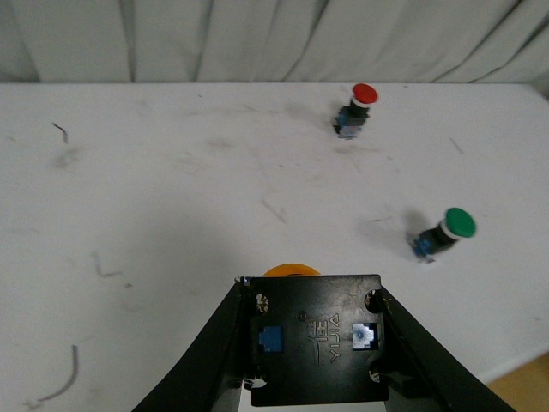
Question: Camera-to-spot at (106, 19) range?
Options: 36.4 centimetres | 53.1 centimetres | 25.0 centimetres | 17.1 centimetres
Answer: 36.4 centimetres

Question: Camera-to-spot at (310, 366) range?
Options: 8.1 centimetres | 5.5 centimetres | 3.8 centimetres | 11.8 centimetres
Answer: 8.1 centimetres

Question: Camera-to-spot at (457, 47) range?
Options: 259.2 centimetres | 122.7 centimetres | 58.1 centimetres
Answer: 58.1 centimetres

Question: Camera-to-spot at (416, 299) range?
Options: 39.2 centimetres | 18.5 centimetres
Answer: 39.2 centimetres

Question: Camera-to-spot at (28, 42) range?
Options: 67.3 centimetres | 36.5 centimetres
Answer: 36.5 centimetres

